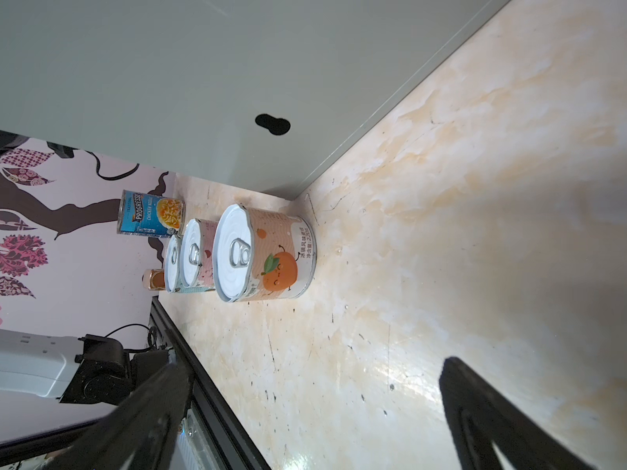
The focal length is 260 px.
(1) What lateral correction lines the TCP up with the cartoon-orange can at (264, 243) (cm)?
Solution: Left by 3.3 cm.
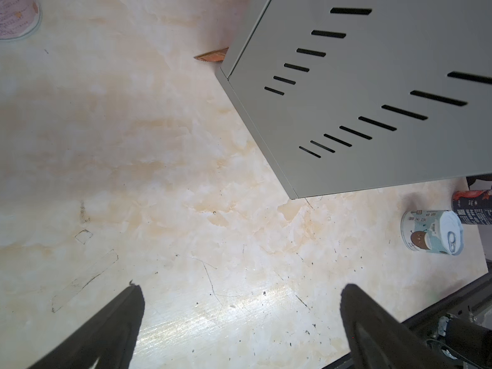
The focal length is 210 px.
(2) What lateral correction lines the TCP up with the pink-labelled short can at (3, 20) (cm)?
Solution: Left by 22.6 cm.
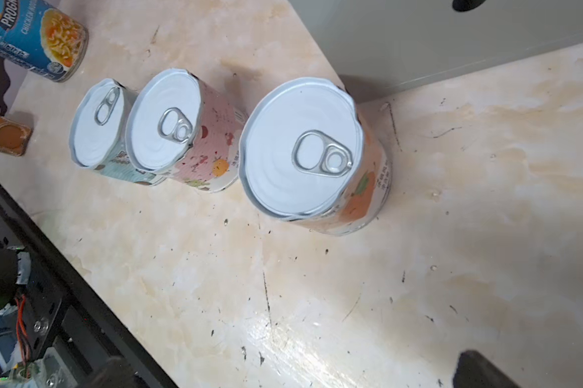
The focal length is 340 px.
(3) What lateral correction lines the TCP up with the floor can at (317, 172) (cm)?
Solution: Right by 1.5 cm.
